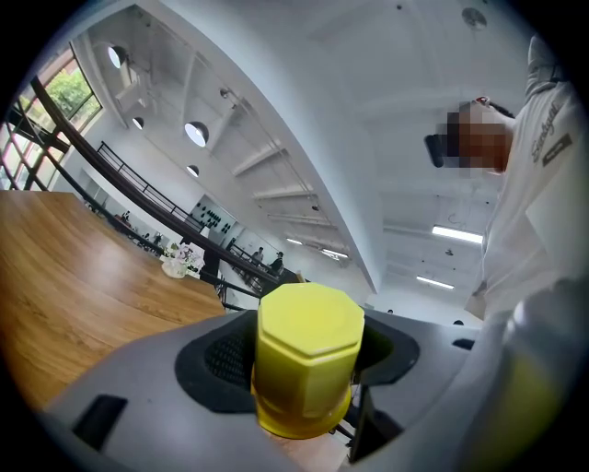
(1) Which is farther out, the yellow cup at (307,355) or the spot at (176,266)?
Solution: The spot at (176,266).
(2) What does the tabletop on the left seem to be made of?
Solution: Wood, or a wood-look surface
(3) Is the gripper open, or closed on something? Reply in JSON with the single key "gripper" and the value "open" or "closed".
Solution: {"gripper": "closed"}
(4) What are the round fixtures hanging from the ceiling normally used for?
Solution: Lighting the room
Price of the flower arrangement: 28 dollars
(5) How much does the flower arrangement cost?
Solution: The flower arrangement costs 28 dollars.
